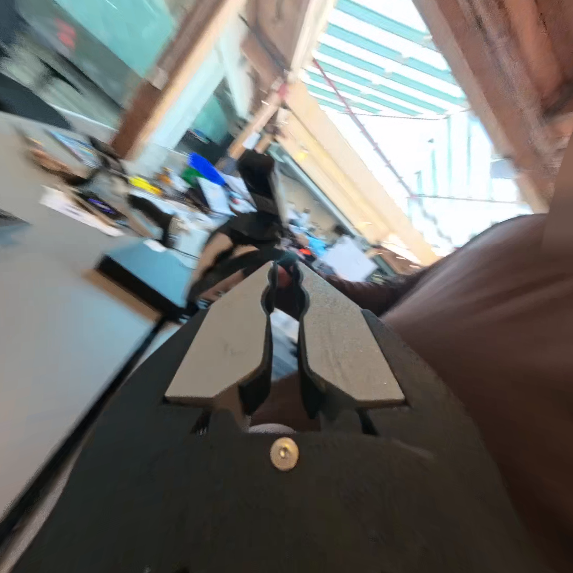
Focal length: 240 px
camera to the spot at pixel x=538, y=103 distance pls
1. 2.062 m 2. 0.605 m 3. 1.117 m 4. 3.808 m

1. 2.062 m

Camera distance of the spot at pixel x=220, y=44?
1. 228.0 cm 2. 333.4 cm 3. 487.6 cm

3. 487.6 cm

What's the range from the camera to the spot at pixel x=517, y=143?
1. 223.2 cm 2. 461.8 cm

1. 223.2 cm

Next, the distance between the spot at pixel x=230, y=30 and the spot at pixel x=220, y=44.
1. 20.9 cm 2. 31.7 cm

2. 31.7 cm

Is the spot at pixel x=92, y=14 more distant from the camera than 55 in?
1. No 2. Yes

2. Yes

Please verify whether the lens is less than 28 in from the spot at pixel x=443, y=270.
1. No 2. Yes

2. Yes

